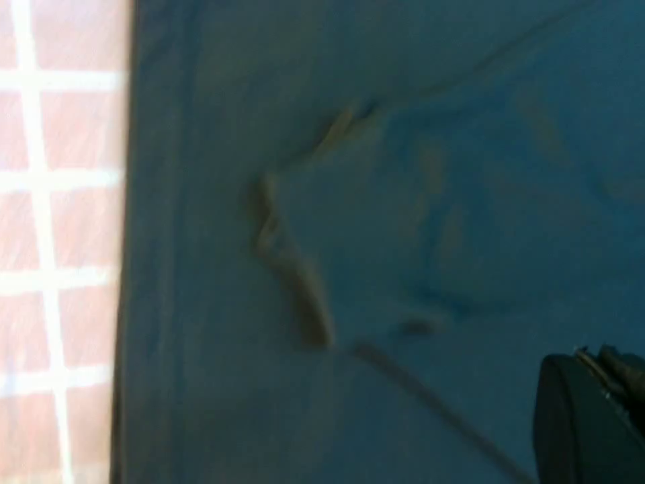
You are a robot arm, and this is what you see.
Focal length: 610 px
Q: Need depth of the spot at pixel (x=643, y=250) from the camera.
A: Around 33.1 cm
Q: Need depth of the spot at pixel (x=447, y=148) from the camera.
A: Around 29.2 cm
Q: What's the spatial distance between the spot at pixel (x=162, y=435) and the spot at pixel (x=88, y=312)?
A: Around 5.8 cm
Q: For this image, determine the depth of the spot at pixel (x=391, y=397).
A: Around 28.4 cm
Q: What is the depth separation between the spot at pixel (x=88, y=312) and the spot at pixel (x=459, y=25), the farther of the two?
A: Around 5.2 cm
